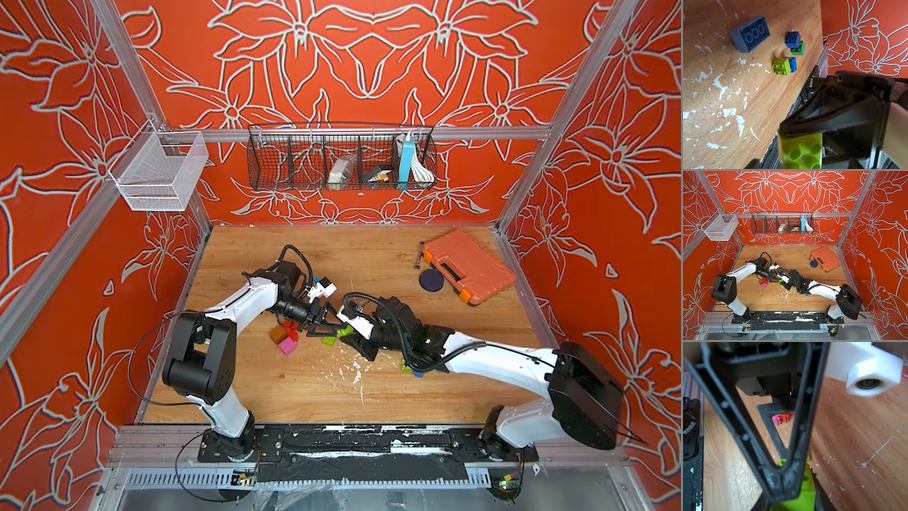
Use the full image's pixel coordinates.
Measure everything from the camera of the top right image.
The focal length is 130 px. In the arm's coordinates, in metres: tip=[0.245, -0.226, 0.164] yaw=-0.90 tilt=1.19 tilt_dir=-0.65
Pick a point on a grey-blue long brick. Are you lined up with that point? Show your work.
Grey-blue long brick: pixel (748, 33)
Going straight down, the gripper lands at: (789, 160)
Gap right in the picture ≈ 0.082 m (measured in the arm's xy plane; from this camera angle, the point appears left of the landing spot)
Gap up in the picture ≈ 0.110 m
Picture right, in the arm's axes = (cos(yaw), sin(yaw)) = (cos(-0.90), sin(-0.90)) = (0.622, -0.783)
Picture up, in the arm's axes = (-sin(yaw), cos(yaw)) = (0.783, 0.622)
Move = gap right × picture right + gap up × picture up = 0.082 × (0.622, -0.783) + 0.110 × (0.783, 0.622) = (0.137, 0.004) m
Target = tip + move = (0.245, -0.226) + (0.137, 0.004) = (0.382, -0.222) m
Distance to move = √(0.137² + 0.004²) = 0.137 m
Lined up (within 0.02 m)? 0.137 ≥ 0.02, so no
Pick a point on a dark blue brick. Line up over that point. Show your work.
Dark blue brick: pixel (793, 40)
Going straight down, the gripper lands at: (789, 160)
Gap right in the picture ≈ 0.220 m
Gap up in the picture ≈ 0.119 m
Picture right, in the arm's axes = (cos(yaw), sin(yaw)) = (cos(-0.90), sin(-0.90)) = (0.622, -0.783)
Picture up, in the arm's axes = (-sin(yaw), cos(yaw)) = (0.783, 0.622)
Move = gap right × picture right + gap up × picture up = 0.220 × (0.622, -0.783) + 0.119 × (0.783, 0.622) = (0.230, -0.098) m
Target = tip + move = (0.245, -0.226) + (0.230, -0.098) = (0.475, -0.324) m
Distance to move = √(0.230² + (-0.098)²) = 0.250 m
Already lined up (within 0.02 m)? 0.250 ≥ 0.02, so no
